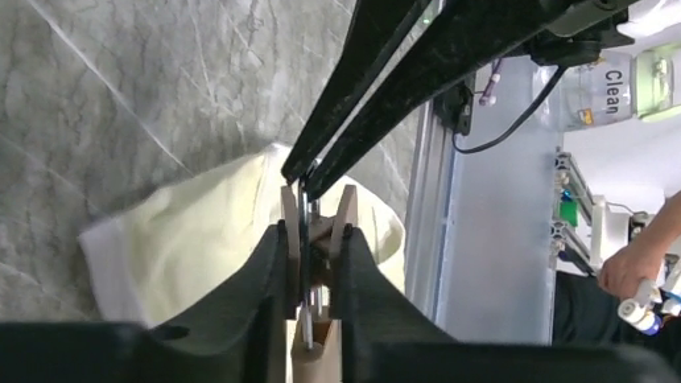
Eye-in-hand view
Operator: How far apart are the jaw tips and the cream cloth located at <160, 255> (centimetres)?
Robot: 10.4
